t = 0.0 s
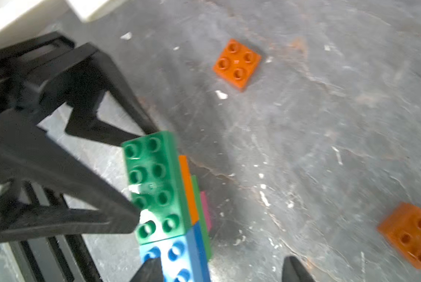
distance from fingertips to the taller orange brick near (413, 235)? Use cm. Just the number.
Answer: 17.2
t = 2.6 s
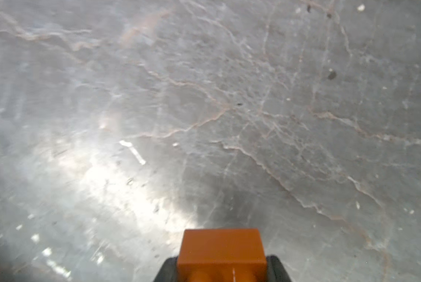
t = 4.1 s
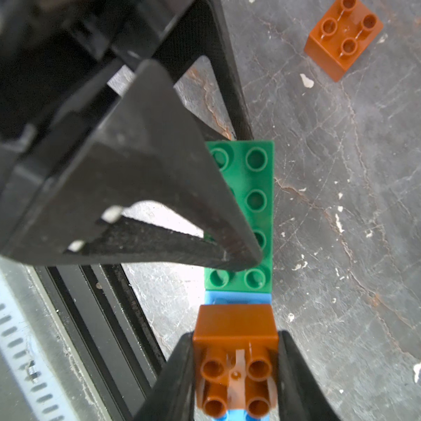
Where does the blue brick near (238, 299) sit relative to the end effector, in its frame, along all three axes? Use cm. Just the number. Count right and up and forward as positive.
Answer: (0.1, 0.6, 1.7)
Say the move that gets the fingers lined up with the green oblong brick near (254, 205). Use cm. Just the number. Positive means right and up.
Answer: (0.8, 4.3)
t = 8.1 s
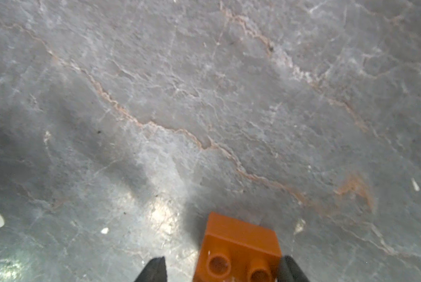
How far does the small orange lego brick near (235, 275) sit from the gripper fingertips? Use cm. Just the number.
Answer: 0.6
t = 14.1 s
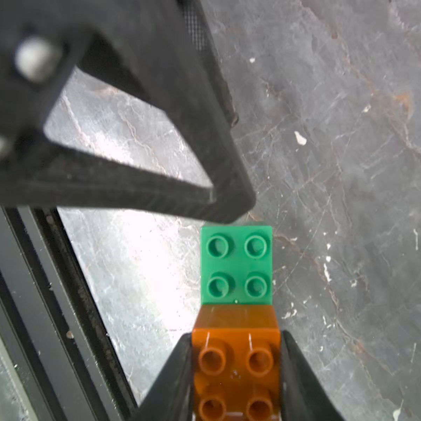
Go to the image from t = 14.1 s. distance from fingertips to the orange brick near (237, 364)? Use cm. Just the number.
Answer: 1.2
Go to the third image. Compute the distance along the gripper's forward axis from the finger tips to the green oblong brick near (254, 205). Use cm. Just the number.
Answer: 3.1
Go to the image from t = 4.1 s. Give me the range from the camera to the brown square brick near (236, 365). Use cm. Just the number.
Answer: 8.8
